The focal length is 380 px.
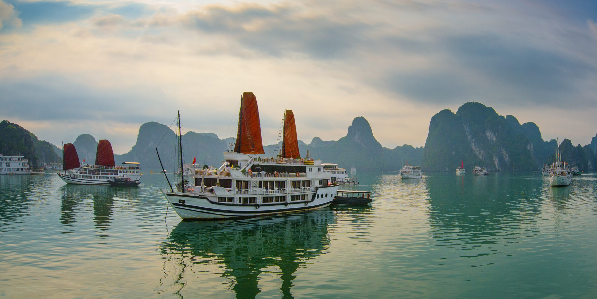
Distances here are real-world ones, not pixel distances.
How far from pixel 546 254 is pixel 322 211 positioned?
26.9 metres

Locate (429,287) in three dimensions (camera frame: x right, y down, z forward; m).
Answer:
(6.78, 7.14, 19.70)

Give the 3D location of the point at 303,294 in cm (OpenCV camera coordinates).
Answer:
(25, 710, 1865)

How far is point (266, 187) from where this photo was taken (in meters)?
42.1

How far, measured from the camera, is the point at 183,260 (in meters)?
24.5

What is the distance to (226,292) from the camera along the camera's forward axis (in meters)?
18.8

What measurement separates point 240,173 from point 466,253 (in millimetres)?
22191

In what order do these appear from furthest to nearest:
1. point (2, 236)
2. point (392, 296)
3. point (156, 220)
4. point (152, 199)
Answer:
point (152, 199) > point (156, 220) > point (2, 236) > point (392, 296)

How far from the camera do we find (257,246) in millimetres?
28533

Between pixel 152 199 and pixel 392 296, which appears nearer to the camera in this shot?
pixel 392 296

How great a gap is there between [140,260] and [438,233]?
80.6 ft

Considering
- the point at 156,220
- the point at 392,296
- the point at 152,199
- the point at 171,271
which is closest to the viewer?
the point at 392,296

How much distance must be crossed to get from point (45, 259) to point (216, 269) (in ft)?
37.7

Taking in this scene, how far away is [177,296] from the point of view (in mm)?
18199

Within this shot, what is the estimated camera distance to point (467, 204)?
57910 mm

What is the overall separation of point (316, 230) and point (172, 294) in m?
18.8

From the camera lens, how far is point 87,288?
19.2 m

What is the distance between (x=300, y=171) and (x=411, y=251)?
873 inches

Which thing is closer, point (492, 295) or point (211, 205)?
point (492, 295)

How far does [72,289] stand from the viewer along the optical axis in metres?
19.1

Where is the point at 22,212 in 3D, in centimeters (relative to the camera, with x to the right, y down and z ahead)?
(-3210, 730, 4435)

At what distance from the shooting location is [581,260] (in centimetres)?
2490

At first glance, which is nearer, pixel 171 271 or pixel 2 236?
pixel 171 271
